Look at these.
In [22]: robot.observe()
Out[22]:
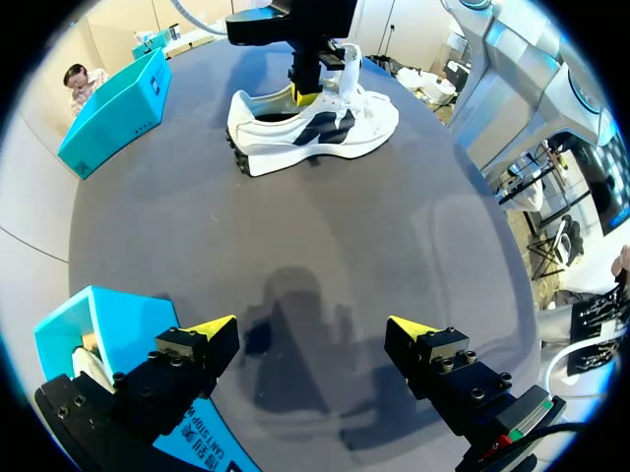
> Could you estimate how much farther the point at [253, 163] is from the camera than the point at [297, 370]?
about 5.7 cm
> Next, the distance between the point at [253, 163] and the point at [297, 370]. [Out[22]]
about 28.1 cm
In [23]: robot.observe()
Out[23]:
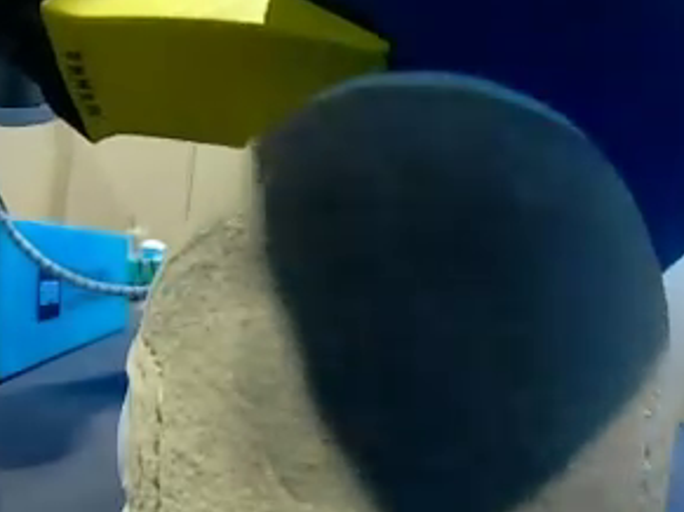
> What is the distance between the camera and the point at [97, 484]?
about 19.5 cm
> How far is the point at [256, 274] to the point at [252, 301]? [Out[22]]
about 3.4 cm
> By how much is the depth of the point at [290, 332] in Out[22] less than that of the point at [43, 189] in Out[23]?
215.8 cm
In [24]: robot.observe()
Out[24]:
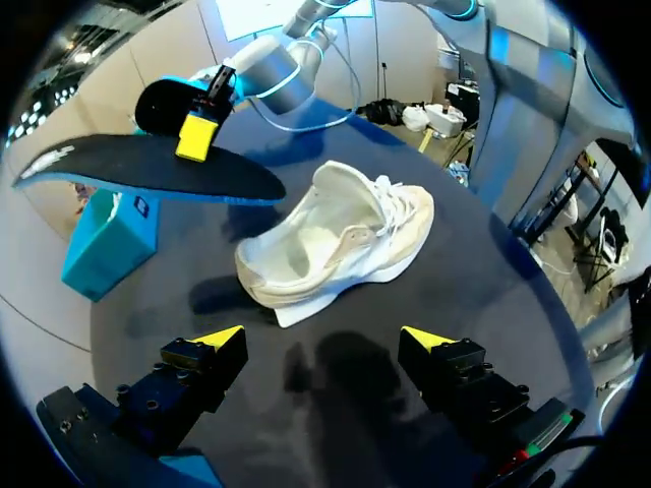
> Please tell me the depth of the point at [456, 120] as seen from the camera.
about 159.0 cm
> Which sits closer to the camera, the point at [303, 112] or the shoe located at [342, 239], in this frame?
the shoe located at [342, 239]
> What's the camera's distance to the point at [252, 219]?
about 37.9 cm
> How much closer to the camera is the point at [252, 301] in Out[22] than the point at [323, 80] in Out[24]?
138.9 cm
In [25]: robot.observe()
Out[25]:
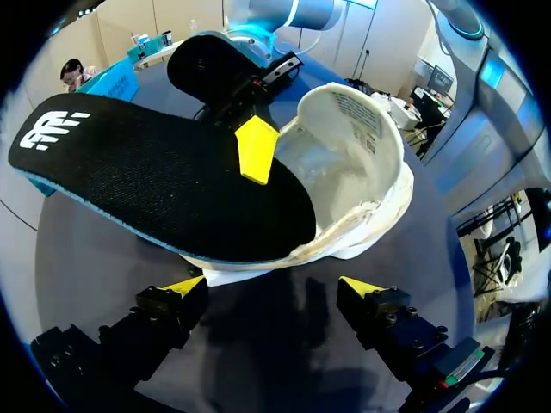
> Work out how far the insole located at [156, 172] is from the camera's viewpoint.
about 6.5 cm
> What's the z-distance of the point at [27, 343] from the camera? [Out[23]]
about 39.9 cm
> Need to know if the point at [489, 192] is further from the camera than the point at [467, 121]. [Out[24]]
no
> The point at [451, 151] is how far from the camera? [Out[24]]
about 163.5 cm
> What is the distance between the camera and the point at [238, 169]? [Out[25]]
about 10.1 cm
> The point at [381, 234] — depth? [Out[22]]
about 28.0 cm
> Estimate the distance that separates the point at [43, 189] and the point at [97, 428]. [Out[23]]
about 263.8 cm
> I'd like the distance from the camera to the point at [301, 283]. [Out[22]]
about 25.2 cm
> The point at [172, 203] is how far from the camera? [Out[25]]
about 6.7 cm
